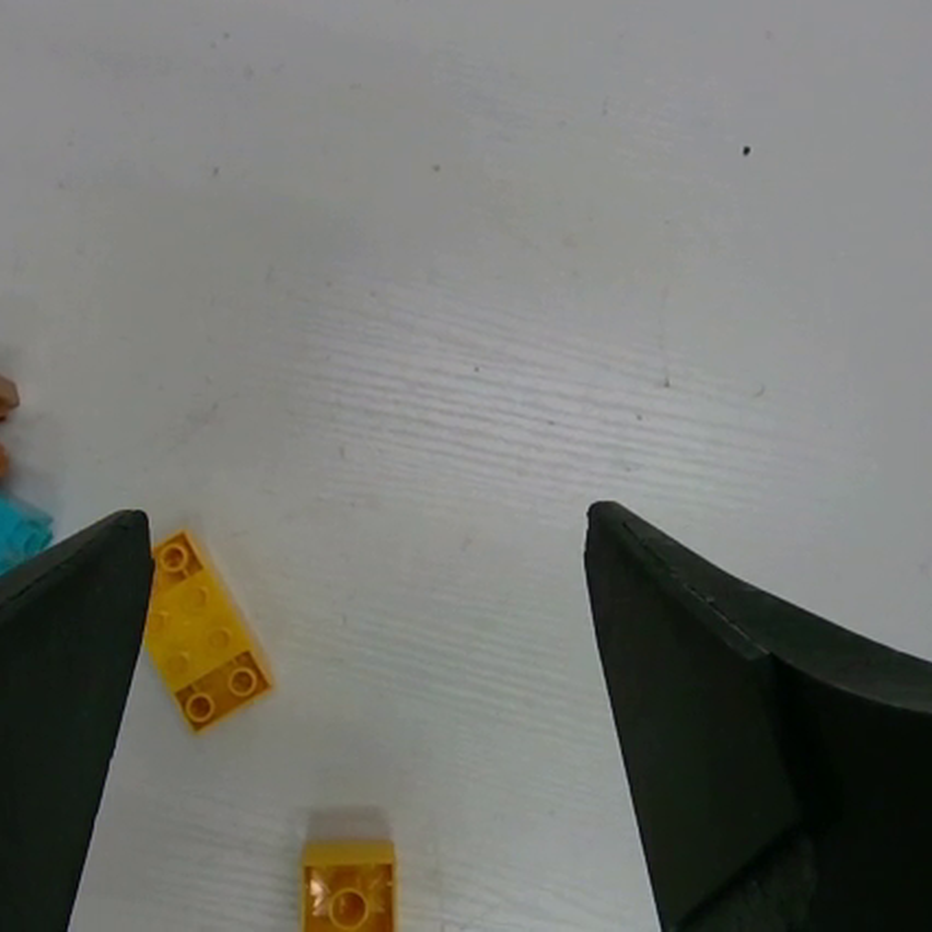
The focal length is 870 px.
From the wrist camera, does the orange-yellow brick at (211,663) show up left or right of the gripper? Left
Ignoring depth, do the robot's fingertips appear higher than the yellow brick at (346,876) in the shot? Yes
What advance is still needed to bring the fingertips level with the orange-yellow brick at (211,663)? 4.1 centimeters
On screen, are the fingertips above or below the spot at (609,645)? Above
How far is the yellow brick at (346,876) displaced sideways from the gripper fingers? Left: 1.2 centimeters
